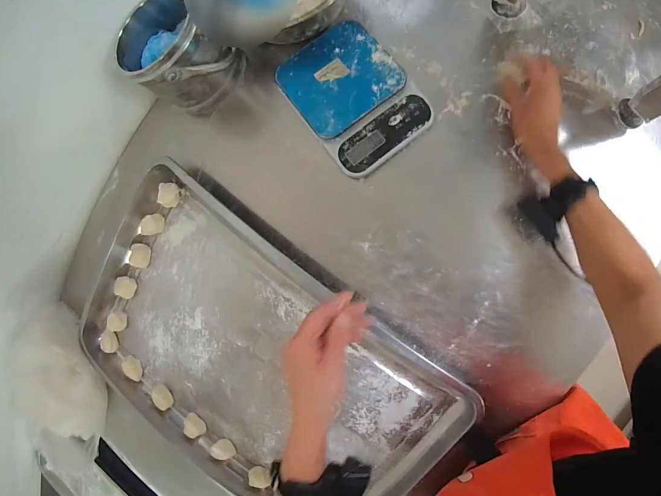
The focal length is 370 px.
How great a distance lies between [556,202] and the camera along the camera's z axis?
14.72 inches

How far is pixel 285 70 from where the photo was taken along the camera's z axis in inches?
18.26

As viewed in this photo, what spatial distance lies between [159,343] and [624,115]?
80.0 centimetres

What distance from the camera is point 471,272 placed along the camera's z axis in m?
0.455

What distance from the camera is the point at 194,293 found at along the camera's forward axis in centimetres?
53.2

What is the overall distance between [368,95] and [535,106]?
20.9cm

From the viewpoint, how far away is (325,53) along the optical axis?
451 mm

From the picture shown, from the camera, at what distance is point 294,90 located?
0.462m

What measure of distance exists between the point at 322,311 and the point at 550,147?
1.039ft

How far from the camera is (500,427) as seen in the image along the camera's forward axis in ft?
1.453

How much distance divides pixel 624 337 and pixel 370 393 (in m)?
0.331

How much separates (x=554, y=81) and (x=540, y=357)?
0.370 metres

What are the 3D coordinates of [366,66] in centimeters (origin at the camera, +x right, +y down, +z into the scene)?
(3.8, -23.6, 44.1)

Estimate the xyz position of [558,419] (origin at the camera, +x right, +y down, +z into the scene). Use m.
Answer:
(0.288, 0.234, 0.383)

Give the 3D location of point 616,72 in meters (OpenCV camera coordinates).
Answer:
(0.416, -0.273, 0.388)

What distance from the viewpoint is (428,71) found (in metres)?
0.456

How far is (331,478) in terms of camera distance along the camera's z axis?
0.309 metres

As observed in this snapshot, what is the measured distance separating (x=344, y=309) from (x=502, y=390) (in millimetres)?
267
